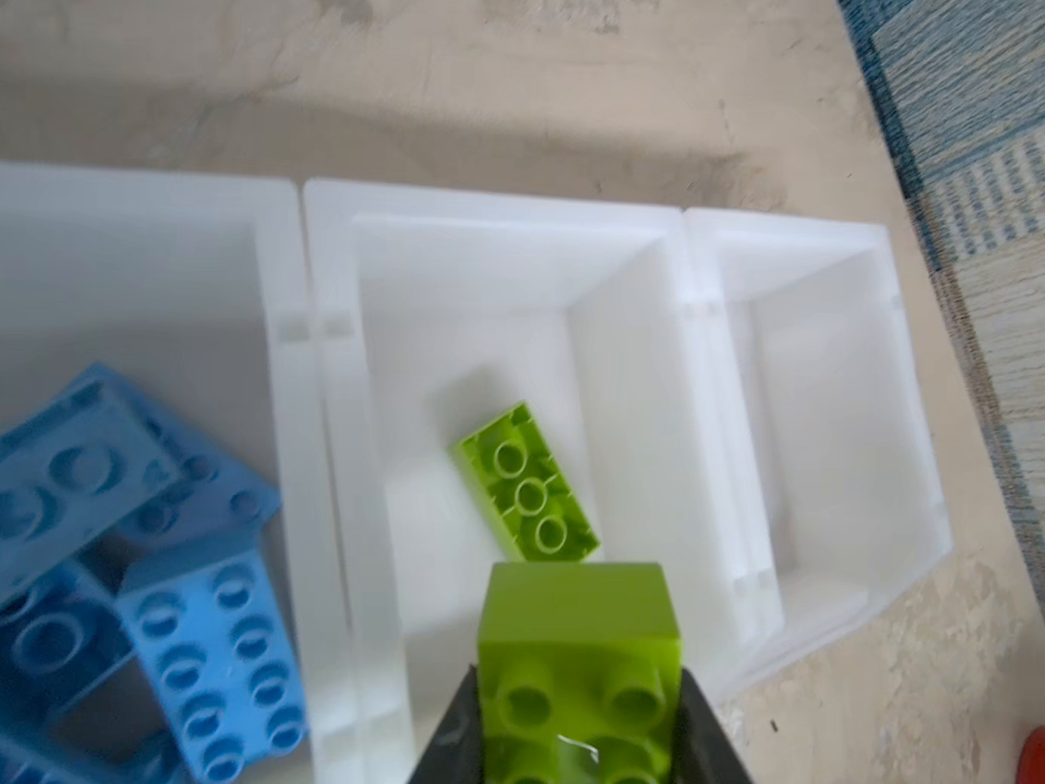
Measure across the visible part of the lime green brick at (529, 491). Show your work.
Real size ≈ 3.4 cm
Edges: (485, 516), (563, 474)
Apparent size = sqrt((563 - 485)^2 + (516 - 474)^2) = 89 px
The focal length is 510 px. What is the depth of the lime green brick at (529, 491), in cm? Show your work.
Depth = focal length * real size / apparent size = 510 * 3.4 / 89 = 19.5 cm
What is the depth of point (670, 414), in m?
0.180
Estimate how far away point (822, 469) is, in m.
0.266
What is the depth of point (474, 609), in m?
0.201
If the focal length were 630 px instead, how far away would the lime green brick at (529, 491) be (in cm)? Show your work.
Depth = focal length * real size / apparent size = 630 * 3.4 / 89 = 24.1 cm
